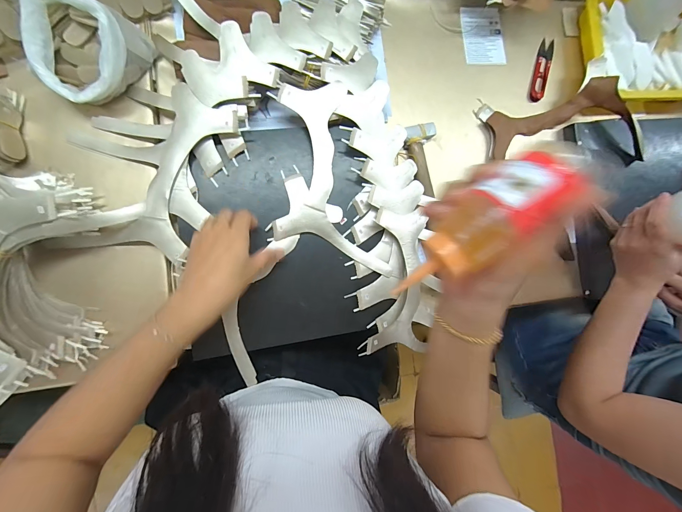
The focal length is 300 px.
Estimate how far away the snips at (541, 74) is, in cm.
51.5
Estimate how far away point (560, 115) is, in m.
0.46
